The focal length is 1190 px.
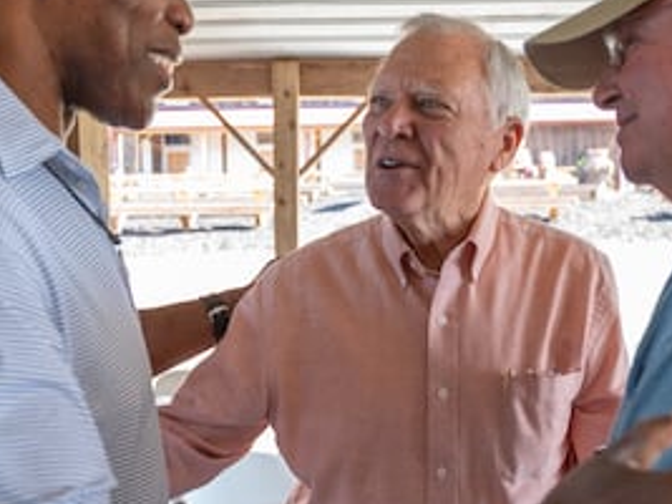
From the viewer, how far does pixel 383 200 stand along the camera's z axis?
99.1 inches

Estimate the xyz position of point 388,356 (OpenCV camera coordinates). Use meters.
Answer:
(0.11, 0.21, 2.39)

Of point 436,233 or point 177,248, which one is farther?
point 177,248

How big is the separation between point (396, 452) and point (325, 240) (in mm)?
509

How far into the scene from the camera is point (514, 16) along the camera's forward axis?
24.2 ft

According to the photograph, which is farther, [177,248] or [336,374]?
[177,248]

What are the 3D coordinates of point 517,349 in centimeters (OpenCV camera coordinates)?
(36, 19, 238)

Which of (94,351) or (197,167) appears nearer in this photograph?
(94,351)

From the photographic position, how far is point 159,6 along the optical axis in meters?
1.40

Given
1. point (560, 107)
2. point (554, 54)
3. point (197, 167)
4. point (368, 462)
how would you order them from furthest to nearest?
point (197, 167), point (560, 107), point (368, 462), point (554, 54)

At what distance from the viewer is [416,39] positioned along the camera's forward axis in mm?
2601

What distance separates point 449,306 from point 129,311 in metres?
1.11

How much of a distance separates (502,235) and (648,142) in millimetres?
1144

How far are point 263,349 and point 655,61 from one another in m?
1.29

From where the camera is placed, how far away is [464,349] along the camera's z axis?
2368mm

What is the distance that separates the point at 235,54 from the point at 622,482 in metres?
7.51

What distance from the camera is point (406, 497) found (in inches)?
90.9

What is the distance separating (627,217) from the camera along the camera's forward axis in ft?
55.9

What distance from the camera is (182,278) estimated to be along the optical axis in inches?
576

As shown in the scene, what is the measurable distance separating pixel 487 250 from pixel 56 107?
1289mm

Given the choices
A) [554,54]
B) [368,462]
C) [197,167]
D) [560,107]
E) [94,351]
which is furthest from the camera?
[197,167]

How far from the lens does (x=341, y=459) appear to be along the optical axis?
92.7 inches

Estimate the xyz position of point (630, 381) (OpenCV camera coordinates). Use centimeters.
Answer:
(29, 13, 116)
